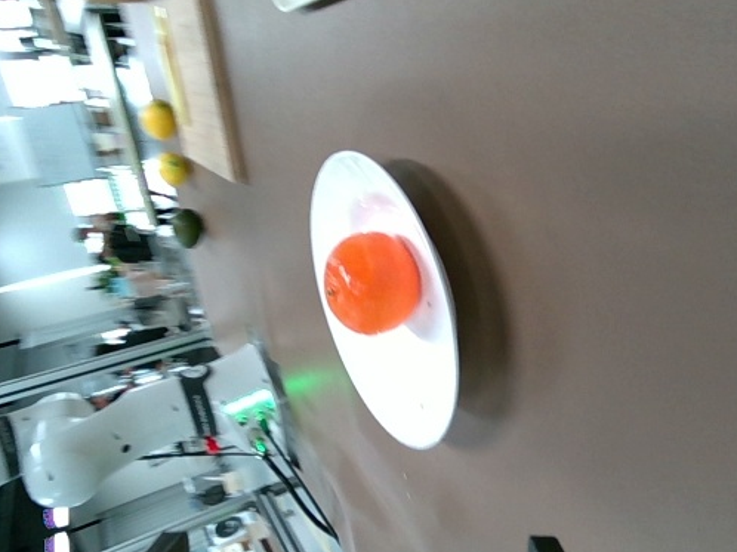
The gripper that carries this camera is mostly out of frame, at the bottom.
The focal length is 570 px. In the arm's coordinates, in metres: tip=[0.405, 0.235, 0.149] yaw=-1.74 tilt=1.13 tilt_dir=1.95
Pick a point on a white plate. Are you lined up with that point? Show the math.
White plate: at (403, 367)
Spot straight below the gripper: (713, 380)
Offset right in the image ≈ -0.224 m
Offset up in the image ≈ -0.137 m (measured parallel to the ground, though from here the point appears above the landing spot)
Image right, in the arm's axes = (cos(yaw), sin(yaw)) = (cos(-1.74), sin(-1.74)) = (-0.168, -0.986)
Image up, in the arm's axes = (-sin(yaw), cos(yaw)) = (0.986, -0.168)
Move = offset right × image right + offset up × image up = -0.224 × (-0.168, -0.986) + (-0.137) × (0.986, -0.168) = (-0.097, 0.244) m
New position = tip + move = (0.405, 0.235) + (-0.097, 0.244) = (0.308, 0.479) m
Length of the move = √((-0.097)² + 0.244²) = 0.263 m
Lined up (within 0.02 m)? 0.263 ≥ 0.02, so no
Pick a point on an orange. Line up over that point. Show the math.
Orange: at (373, 278)
Spot straight below the gripper: (713, 380)
Offset right in the image ≈ -0.216 m
Offset up in the image ≈ -0.045 m (measured parallel to the ground, though from here the point appears above the landing spot)
Image right, in the arm's axes = (cos(yaw), sin(yaw)) = (cos(-1.74), sin(-1.74)) = (-0.168, -0.986)
Image up, in the arm's axes = (-sin(yaw), cos(yaw)) = (0.986, -0.168)
Move = offset right × image right + offset up × image up = -0.216 × (-0.168, -0.986) + (-0.045) × (0.986, -0.168) = (-0.008, 0.221) m
New position = tip + move = (0.405, 0.235) + (-0.008, 0.221) = (0.397, 0.456) m
Length of the move = √((-0.008)² + 0.221²) = 0.221 m
Already lined up (within 0.02 m)? 0.221 ≥ 0.02, so no
